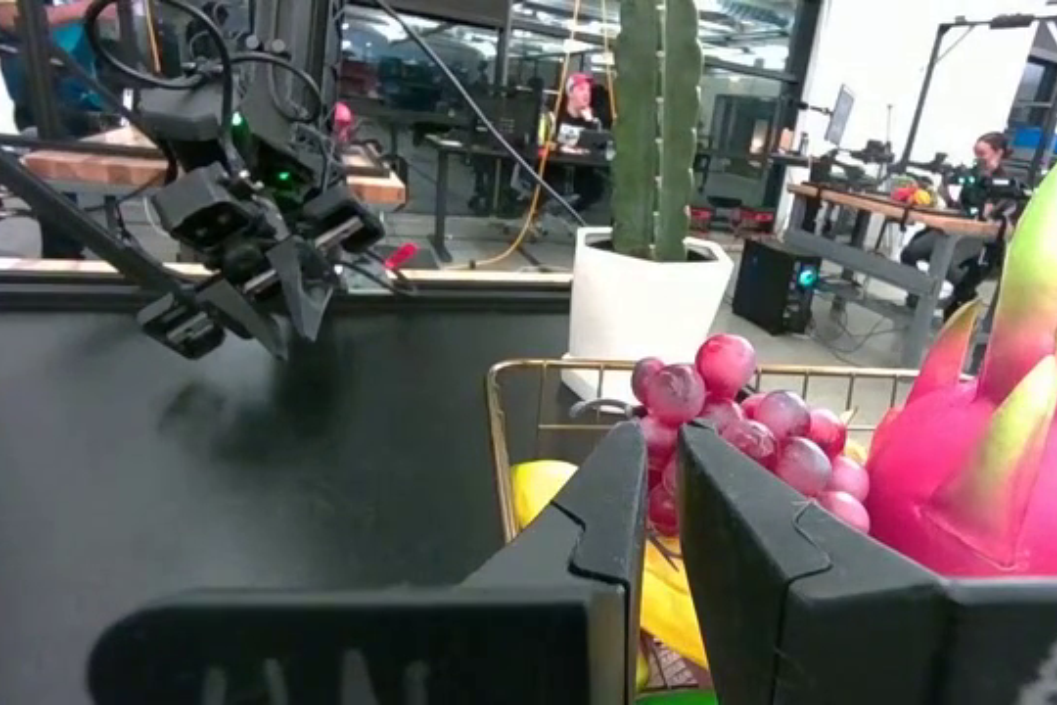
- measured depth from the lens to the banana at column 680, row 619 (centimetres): 21.0
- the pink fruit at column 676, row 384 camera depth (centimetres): 19.0
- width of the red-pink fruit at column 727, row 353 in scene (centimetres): 1.9
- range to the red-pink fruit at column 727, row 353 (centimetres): 19.4
